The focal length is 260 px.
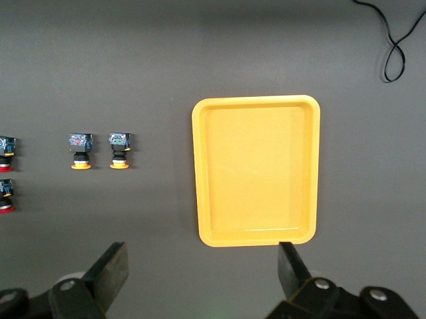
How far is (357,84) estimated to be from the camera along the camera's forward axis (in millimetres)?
546

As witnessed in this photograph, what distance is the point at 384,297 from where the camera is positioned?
93mm

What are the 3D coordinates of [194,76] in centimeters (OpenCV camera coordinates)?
(-4.5, -17.9, 54.9)

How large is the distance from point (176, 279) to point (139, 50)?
54.5 cm

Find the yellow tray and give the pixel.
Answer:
(256, 169)

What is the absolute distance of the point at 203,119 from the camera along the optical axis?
0.555 m

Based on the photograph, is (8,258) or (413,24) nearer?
(413,24)

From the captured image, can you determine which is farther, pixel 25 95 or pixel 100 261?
pixel 25 95

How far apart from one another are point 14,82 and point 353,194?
0.801 metres

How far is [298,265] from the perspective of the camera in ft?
0.397

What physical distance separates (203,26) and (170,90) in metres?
0.148

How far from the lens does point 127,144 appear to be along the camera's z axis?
0.558 meters

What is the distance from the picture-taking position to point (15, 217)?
0.620m

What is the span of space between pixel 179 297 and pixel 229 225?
23.8 centimetres

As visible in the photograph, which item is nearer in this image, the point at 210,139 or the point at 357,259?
the point at 210,139

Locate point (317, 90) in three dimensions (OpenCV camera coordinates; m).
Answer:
(0.221, -0.150, 0.550)

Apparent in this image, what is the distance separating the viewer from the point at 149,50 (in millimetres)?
540

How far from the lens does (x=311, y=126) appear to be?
0.544 meters
